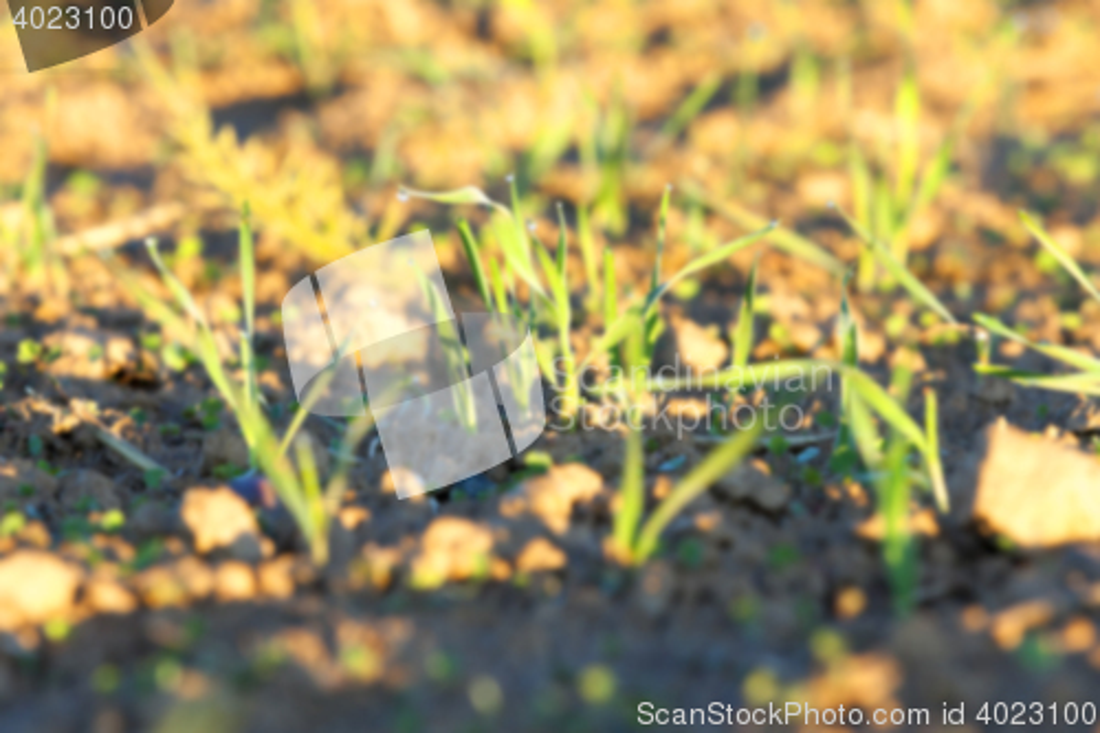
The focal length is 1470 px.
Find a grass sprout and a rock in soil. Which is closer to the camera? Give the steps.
Grass sprout: at (249, 403), depth ≈ 40.2 cm
Rock in soil: at (91, 353), depth ≈ 45.0 cm
Depths: 40.2 < 45.0
Answer: grass sprout
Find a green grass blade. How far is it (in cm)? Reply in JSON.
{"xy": [247, 304], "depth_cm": 41.9}
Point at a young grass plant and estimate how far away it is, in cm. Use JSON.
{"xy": [559, 287], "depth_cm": 40.7}
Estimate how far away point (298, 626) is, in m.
0.342
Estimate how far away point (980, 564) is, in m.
0.361
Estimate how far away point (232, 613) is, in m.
0.346
